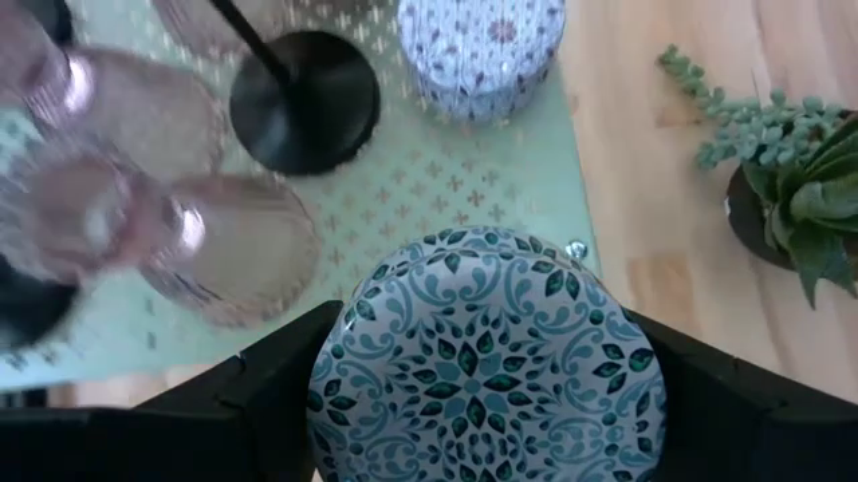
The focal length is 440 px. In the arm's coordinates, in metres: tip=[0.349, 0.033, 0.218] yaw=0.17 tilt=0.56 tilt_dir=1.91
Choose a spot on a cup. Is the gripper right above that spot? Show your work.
Cup: pixel (483, 362)
Going straight down, the gripper lands at: (472, 321)
Error right in the image ≈ 0.003 m
Error up in the image ≈ -0.008 m
Image right, in the arm's axes = (cos(yaw), sin(yaw)) = (cos(0.17), sin(0.17)) = (0.986, 0.169)
Image up, in the arm's axes = (-sin(yaw), cos(yaw)) = (-0.169, 0.986)
Move = error right × image right + error up × image up = 0.003 × (0.986, 0.169) + (-0.008) × (-0.169, 0.986) = (0.004, -0.007) m
Goal = tip + move = (0.349, 0.033) + (0.004, -0.007) = (0.353, 0.026) m
Length of the move = √(0.004² + (-0.007)²) = 0.008 m
Lined up (within 0.02 m)? 0.008 < 0.02, so yes
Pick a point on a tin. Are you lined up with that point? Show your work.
Tin: pixel (480, 47)
Going straight down, the gripper lands at: (472, 321)
Error right in the image ≈ 0.005 m
Error up in the image ≈ 0.098 m
Image right, in the arm's axes = (cos(yaw), sin(yaw)) = (cos(0.17), sin(0.17)) = (0.986, 0.169)
Image up, in the arm's axes = (-sin(yaw), cos(yaw)) = (-0.169, 0.986)
Move = error right × image right + error up × image up = 0.005 × (0.986, 0.169) + 0.098 × (-0.169, 0.986) = (-0.012, 0.097) m
Goal = tip + move = (0.349, 0.033) + (-0.012, 0.097) = (0.337, 0.130) m
Length of the move = √((-0.012)² + 0.097²) = 0.098 m
Lined up (within 0.02 m)? 0.098 ≥ 0.02, so no
